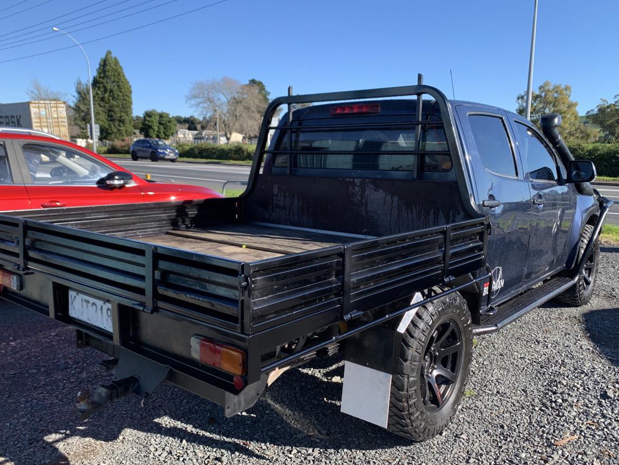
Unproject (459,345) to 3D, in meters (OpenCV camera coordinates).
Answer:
(0.95, 0.71, 3.27)

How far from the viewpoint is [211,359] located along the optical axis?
2.18 m

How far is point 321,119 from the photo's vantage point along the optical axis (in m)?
4.35

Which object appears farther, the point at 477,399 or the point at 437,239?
the point at 477,399

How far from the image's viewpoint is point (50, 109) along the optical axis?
68.3ft

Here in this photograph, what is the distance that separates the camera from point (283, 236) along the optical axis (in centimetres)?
403

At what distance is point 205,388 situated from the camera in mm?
2289

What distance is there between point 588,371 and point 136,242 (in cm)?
356

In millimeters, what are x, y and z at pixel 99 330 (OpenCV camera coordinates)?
(-1104, 516, 2740)

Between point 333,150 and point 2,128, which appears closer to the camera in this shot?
point 333,150

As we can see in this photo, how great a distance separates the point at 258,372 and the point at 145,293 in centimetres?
67

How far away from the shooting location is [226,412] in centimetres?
217

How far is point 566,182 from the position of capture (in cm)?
490

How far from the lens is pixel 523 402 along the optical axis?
356 centimetres

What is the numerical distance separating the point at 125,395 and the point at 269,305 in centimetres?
101

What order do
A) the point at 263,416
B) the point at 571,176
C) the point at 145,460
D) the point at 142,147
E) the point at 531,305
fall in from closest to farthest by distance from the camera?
the point at 145,460 → the point at 263,416 → the point at 531,305 → the point at 571,176 → the point at 142,147

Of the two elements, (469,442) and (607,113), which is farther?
(607,113)

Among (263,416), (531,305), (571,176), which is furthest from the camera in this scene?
(571,176)

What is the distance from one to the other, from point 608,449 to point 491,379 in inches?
39.1

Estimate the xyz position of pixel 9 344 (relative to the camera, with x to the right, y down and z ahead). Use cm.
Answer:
(-255, 95, 443)

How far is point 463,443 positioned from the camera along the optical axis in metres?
3.07

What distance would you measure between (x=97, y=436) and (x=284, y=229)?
6.82ft

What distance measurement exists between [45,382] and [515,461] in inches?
125
